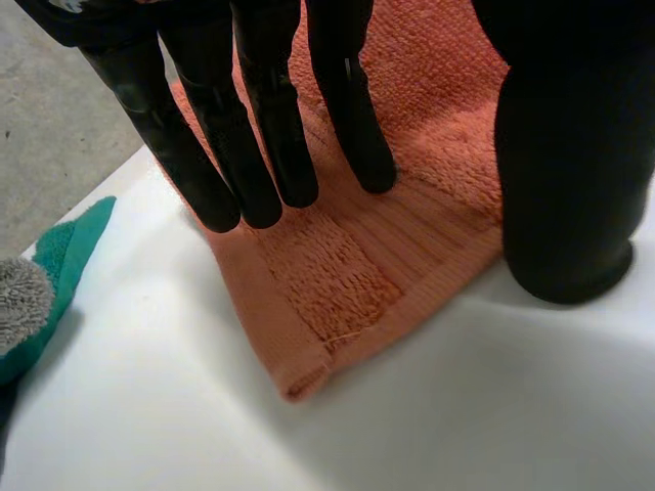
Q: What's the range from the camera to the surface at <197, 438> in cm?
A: about 11.5 cm
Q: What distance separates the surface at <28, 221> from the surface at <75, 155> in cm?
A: about 9.6 cm
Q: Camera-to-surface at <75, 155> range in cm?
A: about 49.3 cm
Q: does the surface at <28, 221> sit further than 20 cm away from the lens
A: yep
